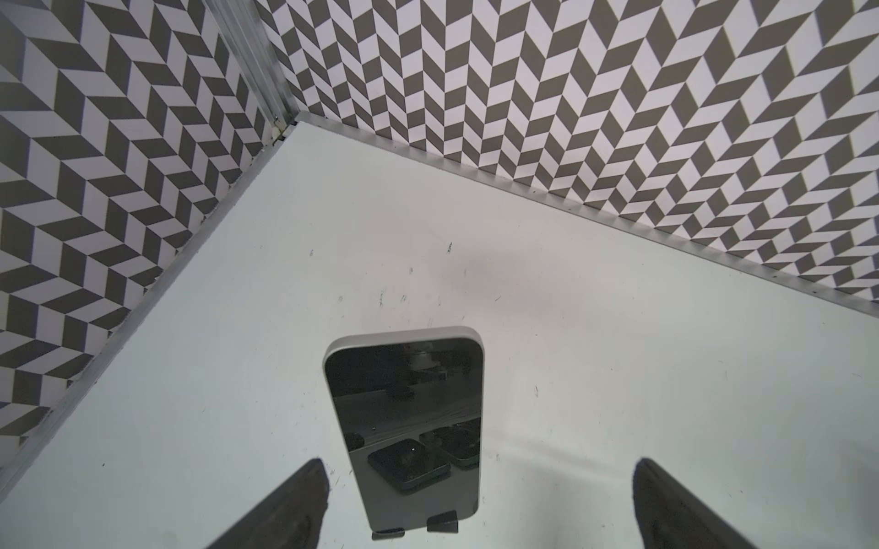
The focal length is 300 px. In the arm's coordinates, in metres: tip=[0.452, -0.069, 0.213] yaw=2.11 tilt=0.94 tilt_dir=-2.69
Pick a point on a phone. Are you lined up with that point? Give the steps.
Phone: pixel (404, 462)
Spot straight below the gripper: (447, 470)
Offset right in the image ≈ -0.027 m
Offset up in the image ≈ 0.004 m
Image right, in the arm's axes = (cos(yaw), sin(yaw)) = (cos(2.11), sin(2.11)) = (-0.513, 0.858)
Image up, in the arm's axes = (-sin(yaw), cos(yaw)) = (-0.858, -0.513)
Move = offset right × image right + offset up × image up = -0.027 × (-0.513, 0.858) + 0.004 × (-0.858, -0.513) = (0.010, -0.025) m
Target = tip + move = (0.452, -0.069) + (0.010, -0.025) = (0.462, -0.094) m
Distance to move = √(0.010² + (-0.025)²) = 0.027 m
Lined up (within 0.02 m)? 0.027 ≥ 0.02, so no
